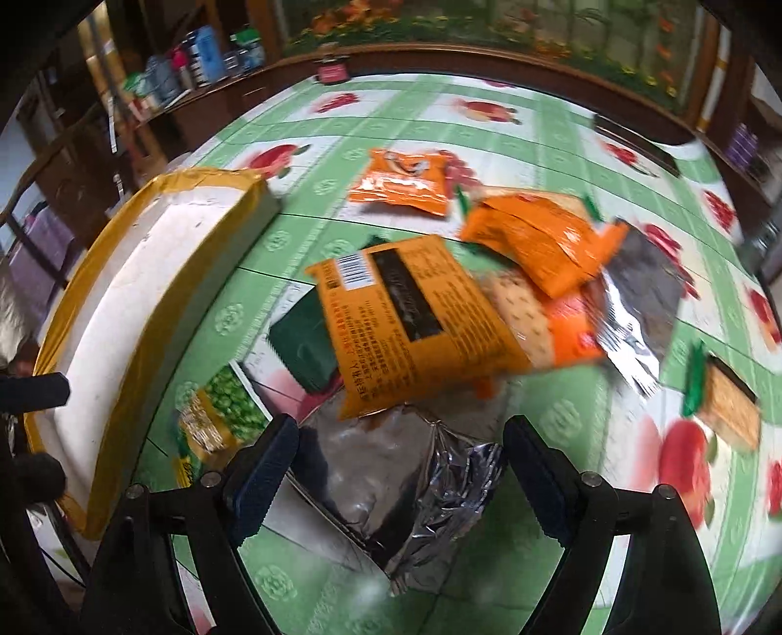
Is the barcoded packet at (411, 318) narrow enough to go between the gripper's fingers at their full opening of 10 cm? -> Yes.
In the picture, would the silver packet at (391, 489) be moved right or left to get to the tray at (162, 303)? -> Left.
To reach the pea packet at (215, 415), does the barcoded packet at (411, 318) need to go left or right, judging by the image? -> Left.
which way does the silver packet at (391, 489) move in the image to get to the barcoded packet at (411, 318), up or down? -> Up.
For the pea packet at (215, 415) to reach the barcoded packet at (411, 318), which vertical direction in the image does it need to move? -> Up.
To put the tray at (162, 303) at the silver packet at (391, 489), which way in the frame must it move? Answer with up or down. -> Down.
